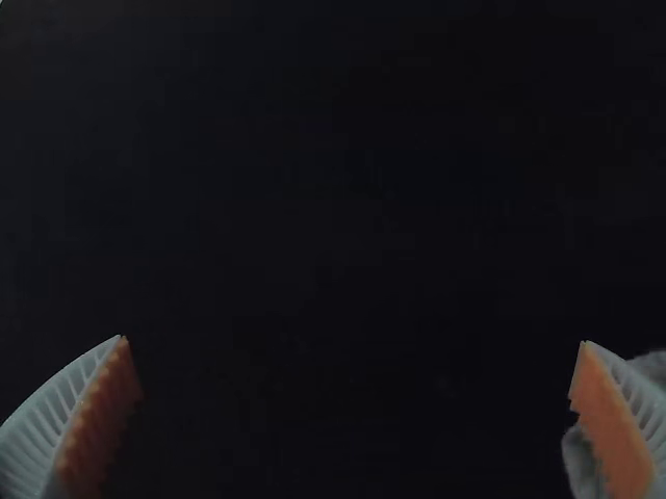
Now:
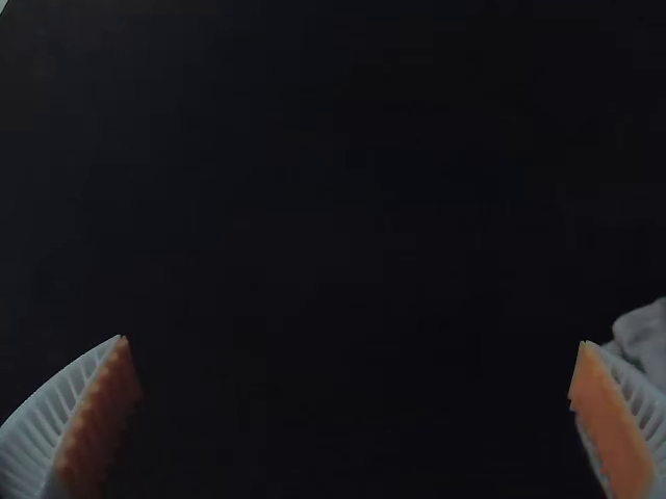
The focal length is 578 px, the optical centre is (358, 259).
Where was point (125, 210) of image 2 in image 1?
[118, 219]
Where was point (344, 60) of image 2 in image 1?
[341, 73]
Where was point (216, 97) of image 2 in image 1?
[212, 106]
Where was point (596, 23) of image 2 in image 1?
[594, 41]
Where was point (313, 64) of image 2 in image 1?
[309, 76]
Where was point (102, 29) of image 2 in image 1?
[99, 29]
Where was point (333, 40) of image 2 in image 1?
[330, 51]
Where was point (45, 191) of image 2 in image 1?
[38, 196]
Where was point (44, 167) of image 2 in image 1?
[37, 171]
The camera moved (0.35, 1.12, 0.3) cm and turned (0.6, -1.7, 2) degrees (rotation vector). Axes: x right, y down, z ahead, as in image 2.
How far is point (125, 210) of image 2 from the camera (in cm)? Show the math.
Same point in image 1: (118, 219)
Lens distortion: too large to triangulate
Depth by eye ≈ 25.6 cm
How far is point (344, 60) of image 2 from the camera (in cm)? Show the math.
Same point in image 1: (341, 73)
Lens distortion: too large to triangulate
Depth by eye ≈ 31.3 cm
